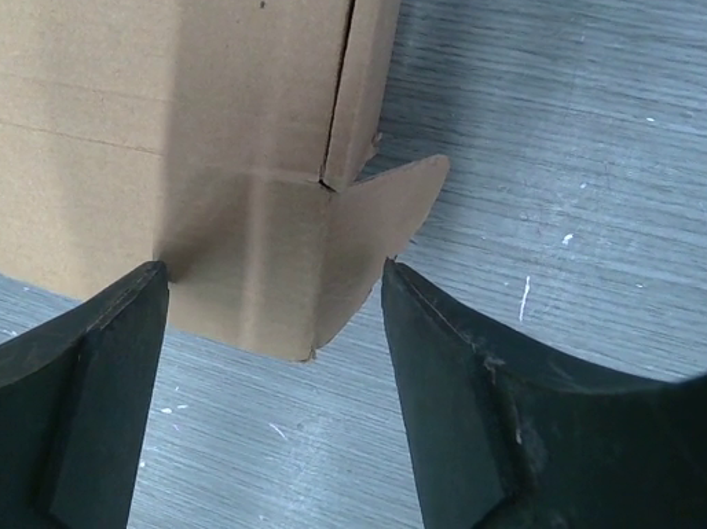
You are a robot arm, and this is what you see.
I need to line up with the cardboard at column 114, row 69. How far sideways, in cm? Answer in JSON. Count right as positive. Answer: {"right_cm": -3.7}
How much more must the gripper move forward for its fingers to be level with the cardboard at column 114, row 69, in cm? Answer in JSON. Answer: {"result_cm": 2.7}
